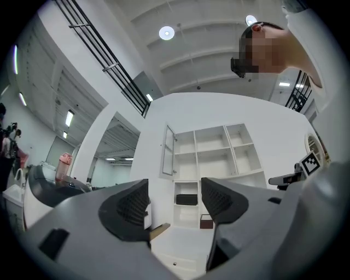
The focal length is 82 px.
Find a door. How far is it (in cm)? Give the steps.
Position in the image: (168, 151)
Opposite edges: (167, 174), (170, 127)
Size in the image = √((170 − 167)² + (174 − 127)²) = 47 px
True size ≈ 54.9 cm
Distance = focal length × true size ÷ size in the image = 82 × 54.9 ÷ 47 = 95.8 cm
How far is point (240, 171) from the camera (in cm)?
83.8
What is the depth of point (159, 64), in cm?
350.4
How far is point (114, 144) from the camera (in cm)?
311.8
